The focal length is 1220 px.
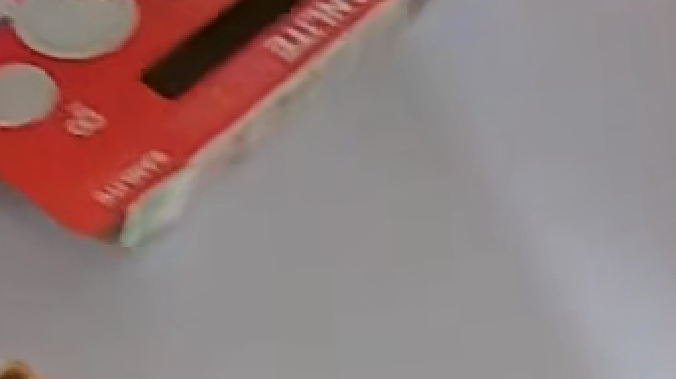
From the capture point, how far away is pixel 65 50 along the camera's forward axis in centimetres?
71.1

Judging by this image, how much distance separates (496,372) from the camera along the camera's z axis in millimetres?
723

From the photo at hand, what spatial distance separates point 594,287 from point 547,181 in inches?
2.74

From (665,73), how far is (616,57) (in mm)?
39

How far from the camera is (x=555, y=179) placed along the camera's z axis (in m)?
0.744

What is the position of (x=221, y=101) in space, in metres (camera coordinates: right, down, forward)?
(-0.068, -0.052, 0.706)

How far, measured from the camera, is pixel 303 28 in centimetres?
75.1

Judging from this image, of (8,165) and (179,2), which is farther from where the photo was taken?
(179,2)

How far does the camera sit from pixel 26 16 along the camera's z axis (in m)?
0.723

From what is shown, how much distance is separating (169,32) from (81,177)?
4.88 inches

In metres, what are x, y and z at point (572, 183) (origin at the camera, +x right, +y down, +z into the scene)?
(0.137, -0.004, 0.737)

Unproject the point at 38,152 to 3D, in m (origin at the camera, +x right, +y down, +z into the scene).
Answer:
(-0.167, -0.021, 0.664)

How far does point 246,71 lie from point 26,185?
0.152m

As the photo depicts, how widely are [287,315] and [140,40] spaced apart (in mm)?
192

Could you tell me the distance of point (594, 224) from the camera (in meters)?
0.727

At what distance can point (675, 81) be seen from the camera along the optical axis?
0.770 metres

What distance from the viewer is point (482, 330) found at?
0.736 m

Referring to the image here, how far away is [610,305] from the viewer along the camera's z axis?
2.340 ft

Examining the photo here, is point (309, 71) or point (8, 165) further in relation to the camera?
point (309, 71)
